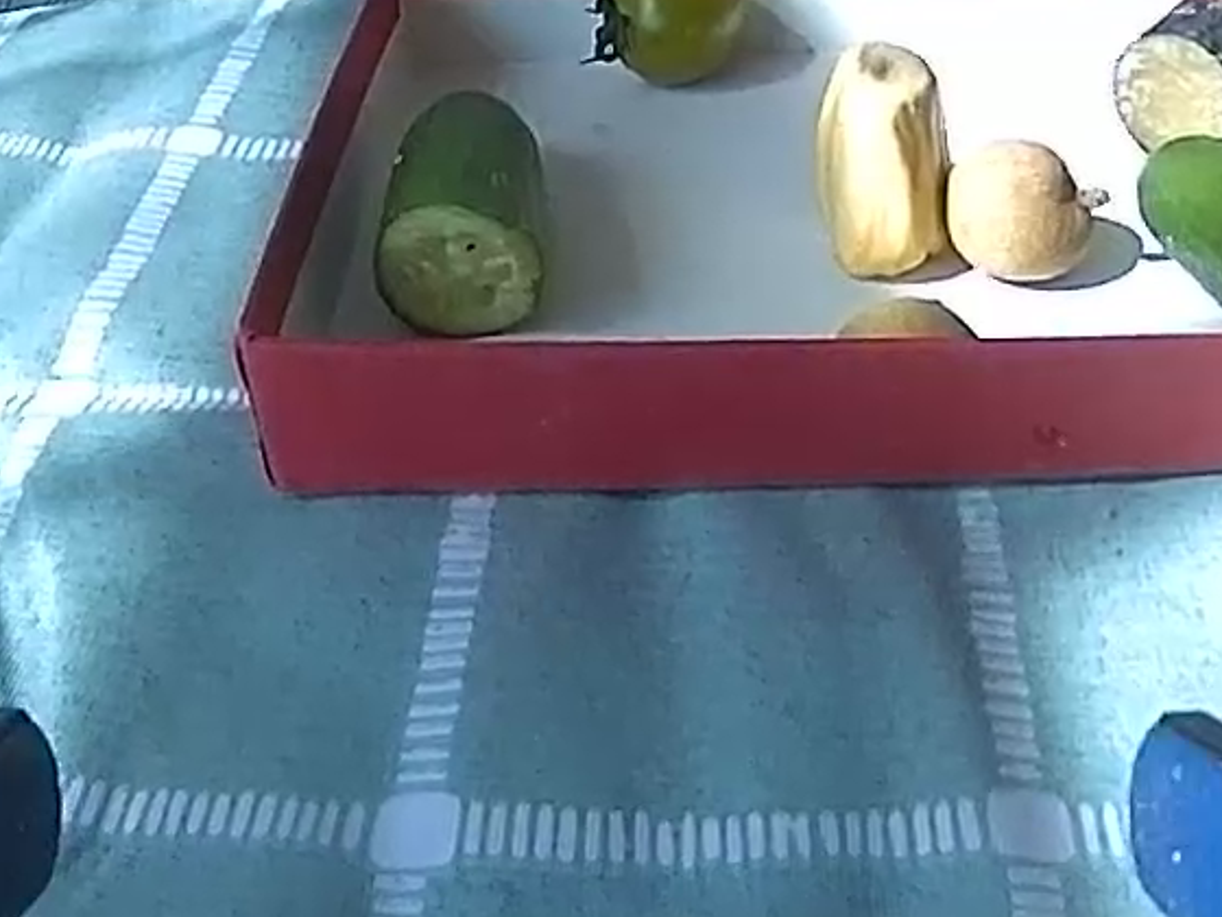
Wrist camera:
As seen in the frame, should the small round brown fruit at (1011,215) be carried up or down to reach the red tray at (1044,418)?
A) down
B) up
A
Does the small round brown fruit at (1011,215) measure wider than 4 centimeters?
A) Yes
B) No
B
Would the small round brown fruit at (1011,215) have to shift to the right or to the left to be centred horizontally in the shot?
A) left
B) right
A
